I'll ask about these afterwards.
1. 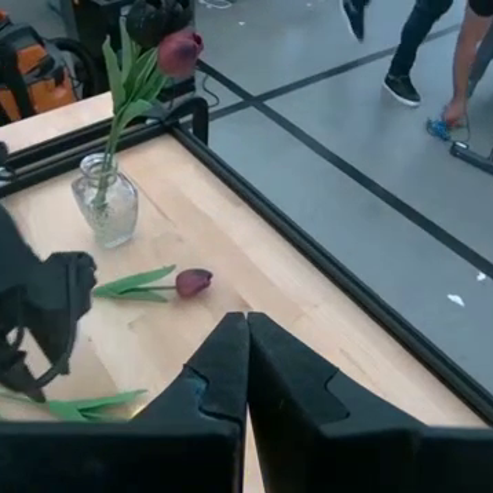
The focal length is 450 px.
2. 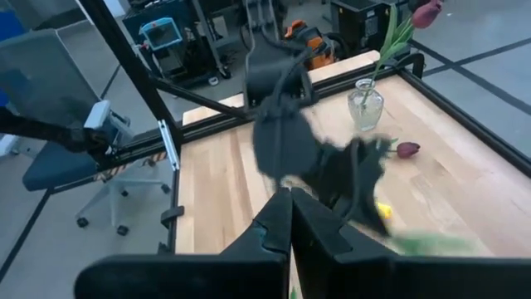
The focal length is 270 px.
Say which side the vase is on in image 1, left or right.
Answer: Left
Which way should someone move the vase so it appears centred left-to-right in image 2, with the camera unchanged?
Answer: Left
